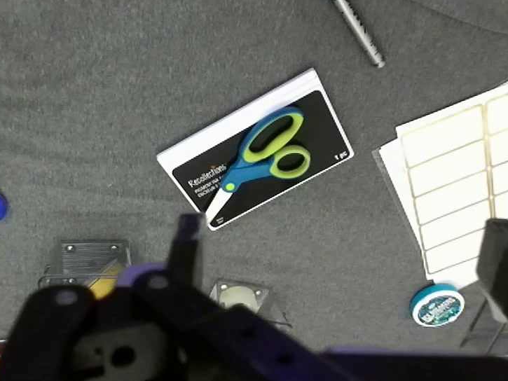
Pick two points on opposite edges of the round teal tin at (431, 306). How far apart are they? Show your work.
Real size ≈ 8.4 cm
Edge pixels: (410, 313), (462, 296)
Apparent size = √((462 - 410)² + (313 - 296)²) = 55 px
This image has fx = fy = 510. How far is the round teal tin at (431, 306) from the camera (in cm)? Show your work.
Distance = focal length · real size / apparent size = 510 · 8.4 / 55 = 77.9 cm
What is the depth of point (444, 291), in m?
0.76
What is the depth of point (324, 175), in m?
0.64
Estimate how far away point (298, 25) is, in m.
0.53
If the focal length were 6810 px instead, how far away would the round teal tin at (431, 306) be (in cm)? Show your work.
Distance = focal length · real size / apparent size = 6810 · 8.4 / 55 = 1040.1 cm
